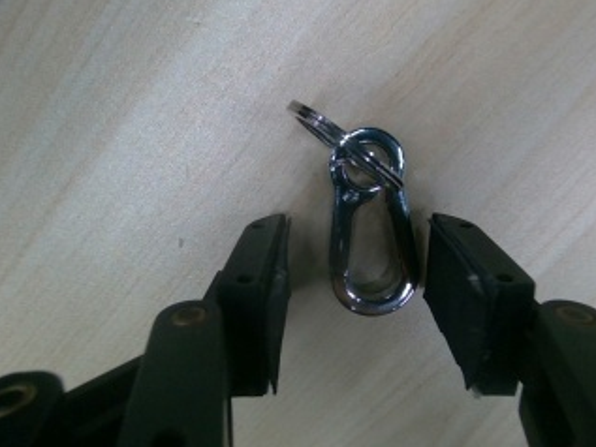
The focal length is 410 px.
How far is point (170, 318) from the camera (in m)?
0.067
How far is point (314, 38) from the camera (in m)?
0.098
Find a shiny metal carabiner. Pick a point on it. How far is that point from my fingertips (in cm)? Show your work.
Where the fingertips would meet: pixel (354, 248), depth ≈ 11.4 cm
Shiny metal carabiner: pixel (371, 299), depth ≈ 10.6 cm
Ahead = object depth - fingertip depth = 10.6 - 11.4 = -0.8 cm
Right of the fingertips ≈ 0.4 cm
Down from the fingertips ≈ 1.3 cm
Distance = sqrt(ahead^2 + right^2 + down^2) = sqrt((-0.8)^2 + 0.4^2 + 1.3^2) = 1.6 cm
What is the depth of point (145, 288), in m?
0.110
